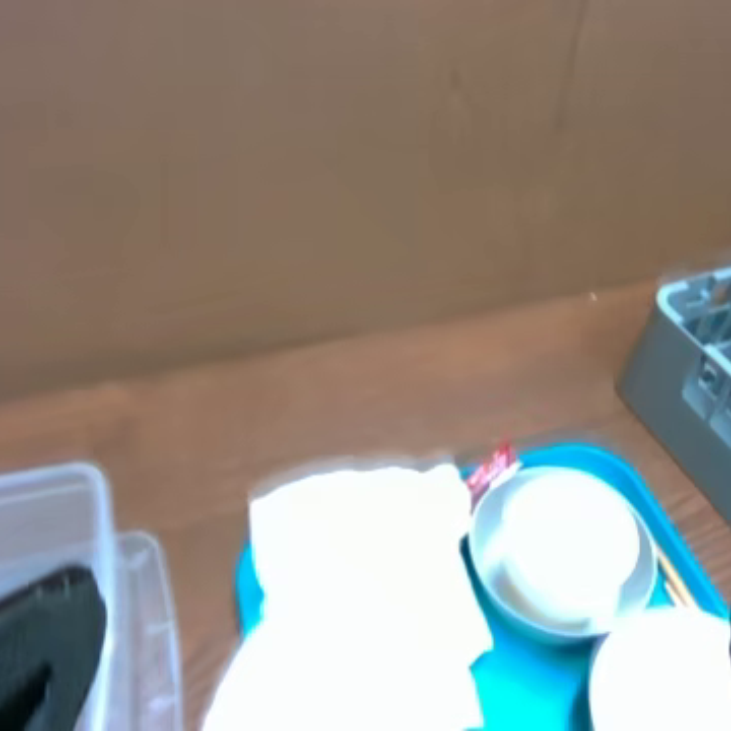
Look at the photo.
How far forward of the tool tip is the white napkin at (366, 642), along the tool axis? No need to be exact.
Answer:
Around 8 inches.
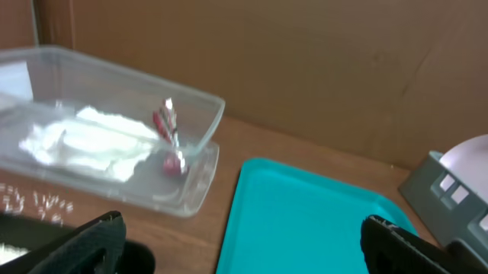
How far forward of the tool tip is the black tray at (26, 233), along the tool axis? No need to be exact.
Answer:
Around 4 inches.
